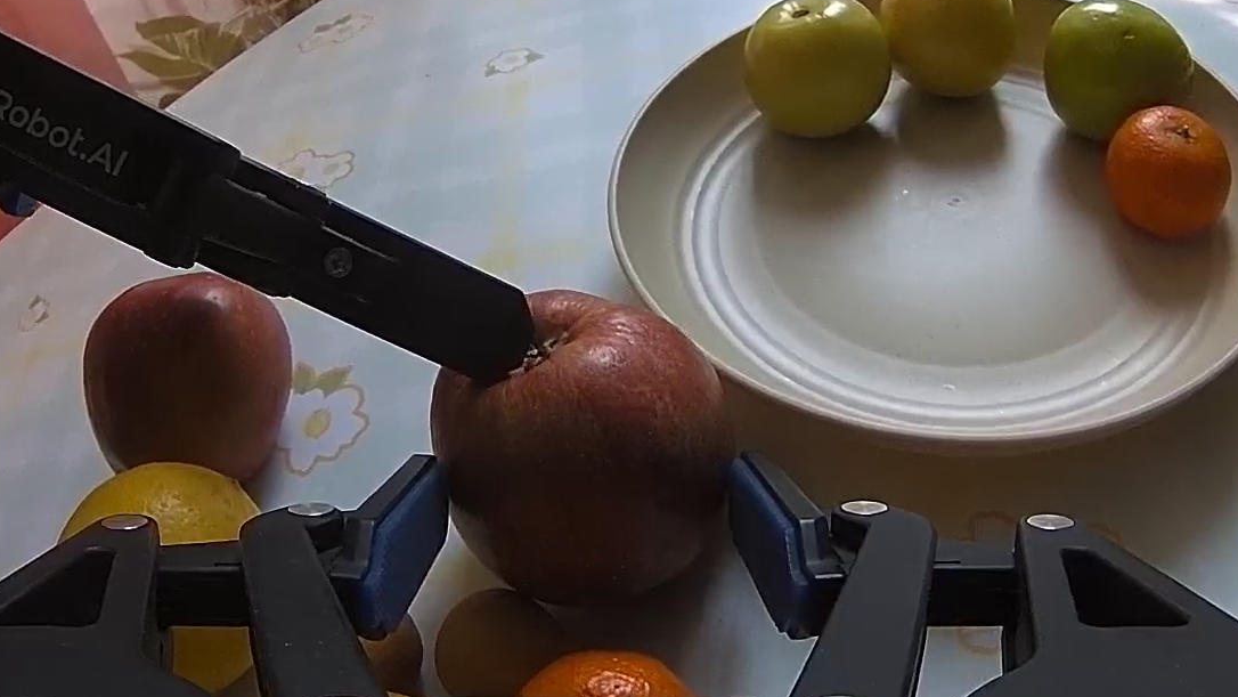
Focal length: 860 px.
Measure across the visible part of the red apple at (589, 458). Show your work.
Real size ~ 5.4 cm
Opposite edges: (544, 291), (626, 597)
Apparent size = sqrt((626 - 544)**2 + (597 - 291)**2) = 317 px
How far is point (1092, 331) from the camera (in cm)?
19.1
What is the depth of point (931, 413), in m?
0.19
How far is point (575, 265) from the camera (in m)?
0.27
